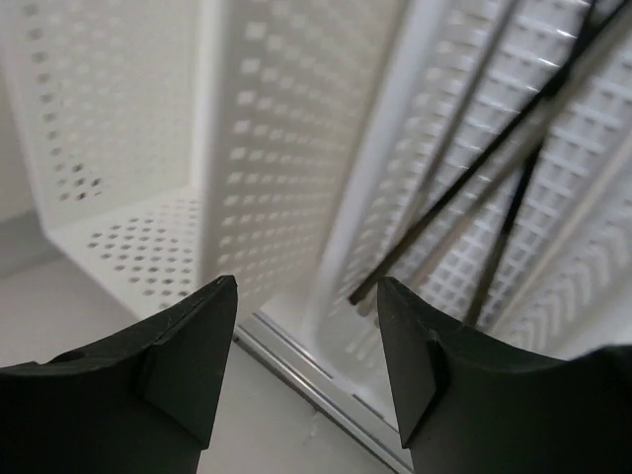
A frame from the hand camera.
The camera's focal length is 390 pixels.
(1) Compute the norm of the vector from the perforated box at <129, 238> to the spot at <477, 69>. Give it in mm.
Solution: 201
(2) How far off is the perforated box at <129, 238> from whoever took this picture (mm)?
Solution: 227
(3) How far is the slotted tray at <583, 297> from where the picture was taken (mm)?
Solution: 162
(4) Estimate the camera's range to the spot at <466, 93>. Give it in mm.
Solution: 153
